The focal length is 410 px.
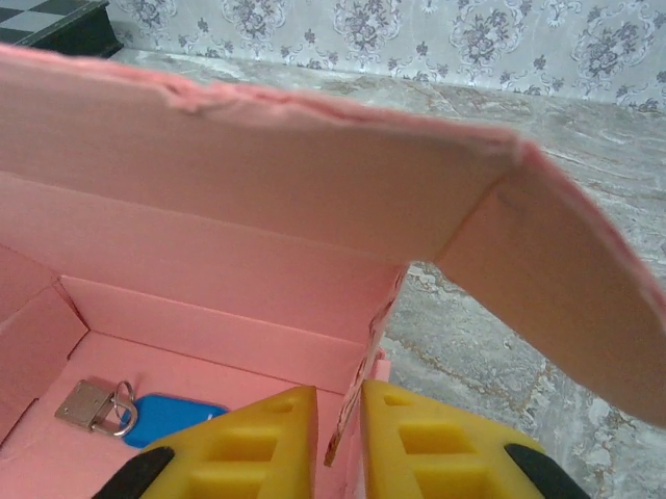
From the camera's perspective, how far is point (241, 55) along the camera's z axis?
443 mm

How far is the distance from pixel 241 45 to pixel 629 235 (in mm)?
399

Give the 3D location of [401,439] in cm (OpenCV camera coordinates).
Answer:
(1.1, 3.1, 6.7)

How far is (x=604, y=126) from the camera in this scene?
350 millimetres

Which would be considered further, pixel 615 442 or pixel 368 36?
pixel 368 36

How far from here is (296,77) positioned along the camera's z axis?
0.387 metres

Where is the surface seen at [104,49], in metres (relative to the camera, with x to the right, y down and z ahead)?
(-0.227, -0.198, 0.397)

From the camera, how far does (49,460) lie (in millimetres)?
157

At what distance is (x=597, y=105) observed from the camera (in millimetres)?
373

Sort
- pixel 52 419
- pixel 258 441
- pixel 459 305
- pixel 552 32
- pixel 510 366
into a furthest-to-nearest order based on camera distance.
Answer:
pixel 552 32 > pixel 459 305 > pixel 510 366 > pixel 52 419 > pixel 258 441

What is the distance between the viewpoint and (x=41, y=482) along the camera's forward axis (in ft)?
0.506

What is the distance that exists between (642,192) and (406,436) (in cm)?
31.5

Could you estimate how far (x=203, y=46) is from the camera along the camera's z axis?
44.2cm

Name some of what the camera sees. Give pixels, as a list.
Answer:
- small silver padlock [94,405]
- blue tag [172,418]

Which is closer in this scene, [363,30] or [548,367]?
[548,367]

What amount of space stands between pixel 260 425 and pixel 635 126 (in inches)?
16.44

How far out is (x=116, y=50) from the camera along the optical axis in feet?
1.342

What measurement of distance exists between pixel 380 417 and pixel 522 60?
429mm
